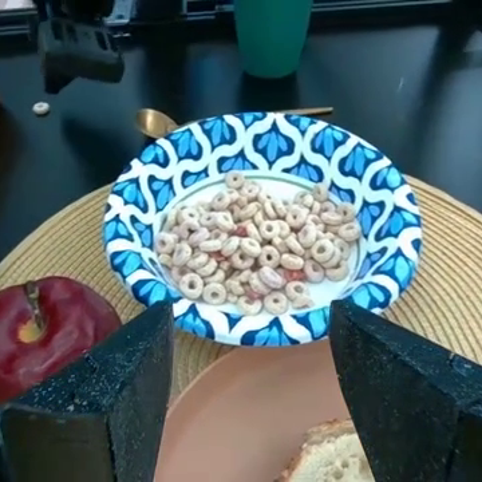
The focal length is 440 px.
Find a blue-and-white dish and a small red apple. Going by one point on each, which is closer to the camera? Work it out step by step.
Blue-and-white dish: at (293, 151), depth ≈ 31.2 cm
Small red apple: at (50, 316), depth ≈ 17.2 cm
Comparison: 17.2 < 31.2
Closer to the camera: small red apple
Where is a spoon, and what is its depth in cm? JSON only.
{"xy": [153, 122], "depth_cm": 37.2}
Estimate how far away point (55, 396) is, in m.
0.061
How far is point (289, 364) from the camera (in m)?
0.229
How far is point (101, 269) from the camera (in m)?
0.284
